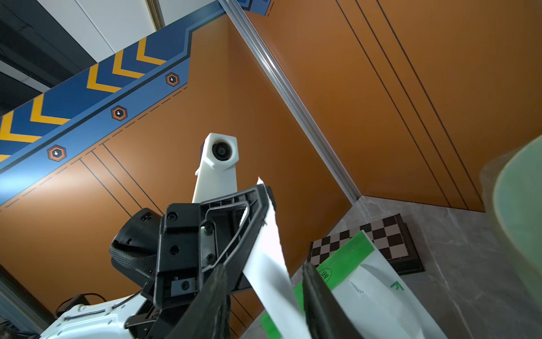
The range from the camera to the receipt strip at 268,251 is 10 centimeters.
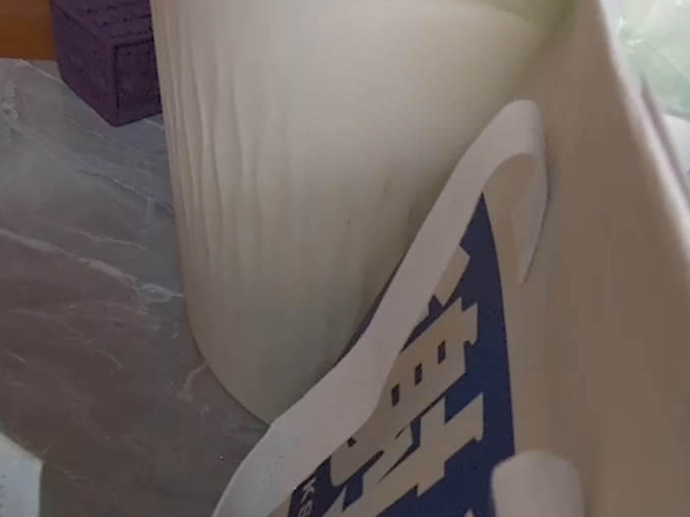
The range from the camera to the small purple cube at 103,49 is 48 centimeters.
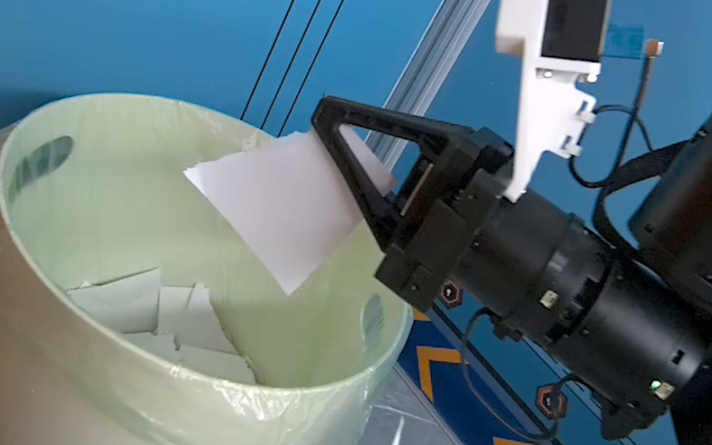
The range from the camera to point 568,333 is 25 centimeters.
